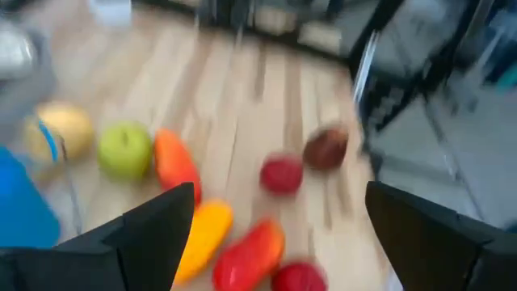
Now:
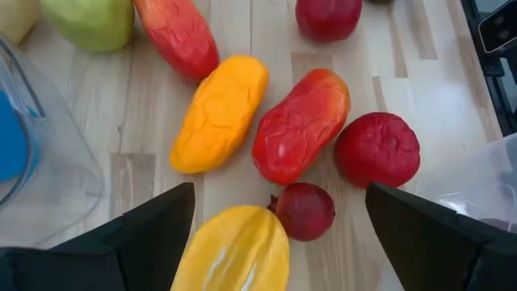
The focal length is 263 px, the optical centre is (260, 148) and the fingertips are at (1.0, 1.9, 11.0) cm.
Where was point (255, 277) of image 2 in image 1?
out of view
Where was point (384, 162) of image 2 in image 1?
out of view
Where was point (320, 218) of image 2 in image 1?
out of view
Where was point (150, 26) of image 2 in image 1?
[161, 173]
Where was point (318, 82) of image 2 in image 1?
[264, 233]
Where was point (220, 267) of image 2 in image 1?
out of view
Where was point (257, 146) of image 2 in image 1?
[216, 274]
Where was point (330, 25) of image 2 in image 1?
[280, 188]
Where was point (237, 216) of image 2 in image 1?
out of view
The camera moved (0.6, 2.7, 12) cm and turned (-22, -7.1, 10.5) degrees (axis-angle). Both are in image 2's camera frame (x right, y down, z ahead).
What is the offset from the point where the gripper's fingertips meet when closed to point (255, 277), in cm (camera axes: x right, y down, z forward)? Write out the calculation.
In image 1: out of view, so can't triangulate
Estimated depth ≈ 16.7 cm
Right of the camera = (x − centre x) × depth ÷ focal length = (255 − 260) × 16.7 ÷ 263 = -0.3 cm
Down from the camera = (y − centre y) × depth ÷ focal length = (277 − 148) × 16.7 ÷ 263 = 8.2 cm
From the fingertips = (right, down, depth) − fingertips = (-0.3, 8.2, 16.7) − (1.0, 1.9, 11.0) = (-1.3, 6.3, 5.7) cm
Would the fingertips close on that exact spot? no
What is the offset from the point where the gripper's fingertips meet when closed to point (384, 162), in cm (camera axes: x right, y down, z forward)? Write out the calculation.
In image 1: out of view, so can't triangulate
Estimated depth ≈ 20.8 cm
Right of the camera = (x − centre x) × depth ÷ focal length = (384 − 260) × 20.8 ÷ 263 = 9.8 cm
Down from the camera = (y − centre y) × depth ÷ focal length = (162 − 148) × 20.8 ÷ 263 = 1.1 cm
From the fingertips = (right, down, depth) − fingertips = (9.8, 1.1, 20.8) − (1.0, 1.9, 11.0) = (8.8, -0.8, 9.8) cm
Would the fingertips close on that exact spot? no
